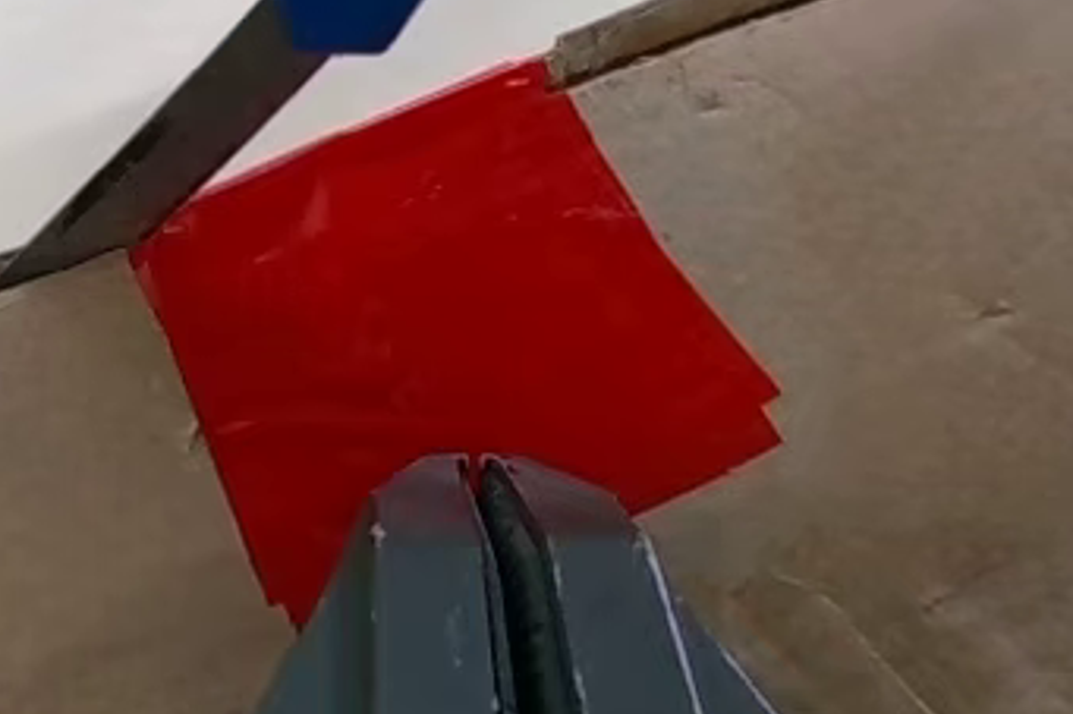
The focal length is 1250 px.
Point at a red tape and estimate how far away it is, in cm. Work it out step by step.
Location: (438, 281)
Edges: (208, 436), (661, 253)
Apparent size = sqrt((661 - 208)^2 + (436 - 253)^2) = 489 px
Actual size: about 4.7 cm
Depth = focal length * actual size / apparent size = 1250 * 4.7 / 489 = 12.0 cm
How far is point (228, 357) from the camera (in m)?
0.119
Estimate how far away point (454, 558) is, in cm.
7.7
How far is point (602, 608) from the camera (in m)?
0.073
